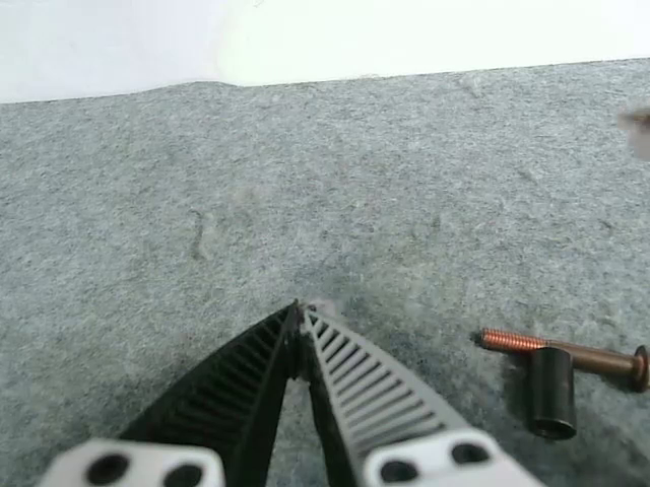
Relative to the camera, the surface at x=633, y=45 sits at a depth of 40.1 centimeters.
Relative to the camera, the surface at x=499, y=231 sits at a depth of 26.5 centimeters.
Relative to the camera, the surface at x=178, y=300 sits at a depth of 24.3 centimeters.
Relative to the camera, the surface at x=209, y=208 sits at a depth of 29.6 centimeters.
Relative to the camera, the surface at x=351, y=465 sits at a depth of 7.6 centimeters.
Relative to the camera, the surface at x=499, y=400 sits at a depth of 19.3 centimeters.
